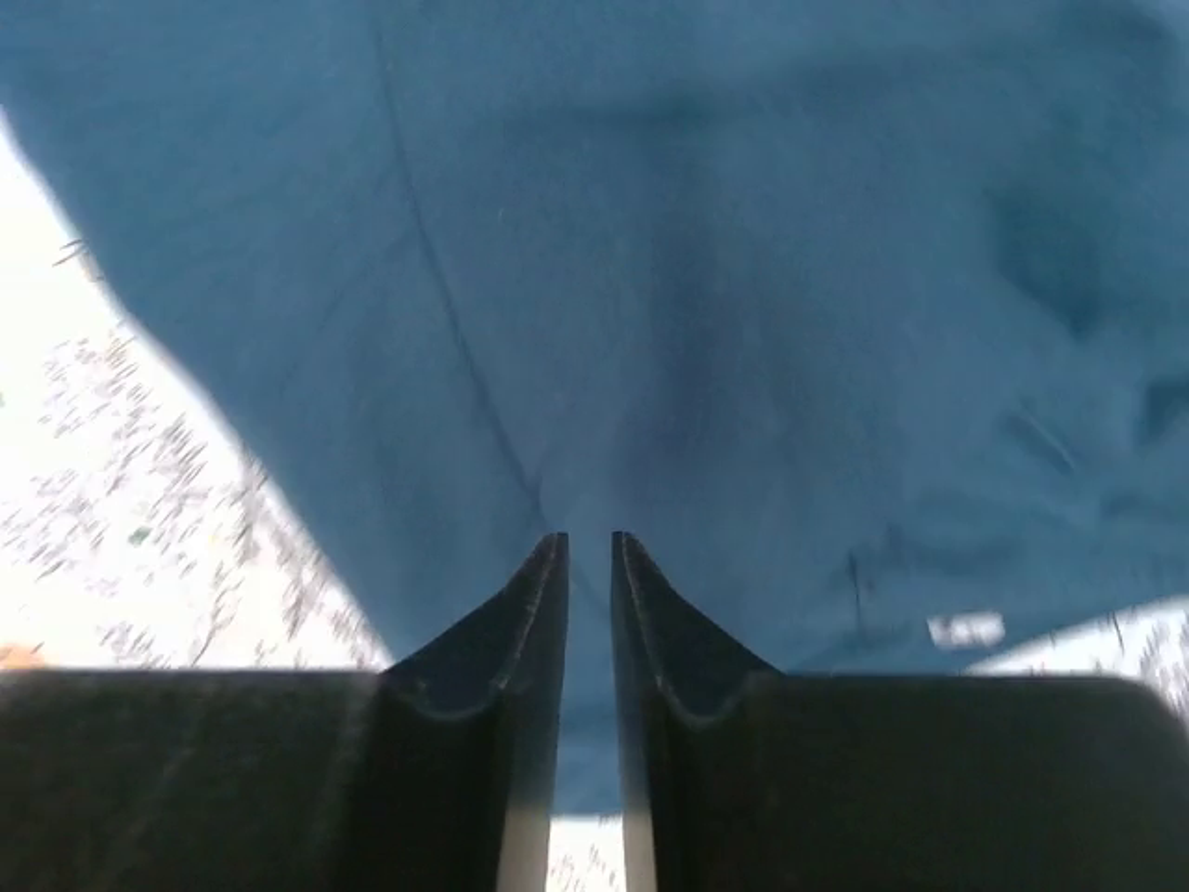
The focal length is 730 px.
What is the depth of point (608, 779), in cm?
21.7
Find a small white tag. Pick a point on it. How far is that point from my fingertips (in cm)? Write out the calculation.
Where the fingertips would meet: pixel (588, 548), depth ≈ 14.9 cm
Small white tag: pixel (968, 630), depth ≈ 19.9 cm
Ahead = object depth - fingertip depth = 19.9 - 14.9 = 5.0 cm
Right of the fingertips ≈ 10.4 cm
Down from the fingertips ≈ 2.9 cm
Straight-line distance = √(ahead² + right² + down²) = √(5.0² + 10.4² + 2.9²) = 11.9 cm
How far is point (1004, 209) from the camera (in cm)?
16.3
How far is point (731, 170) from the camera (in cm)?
16.4
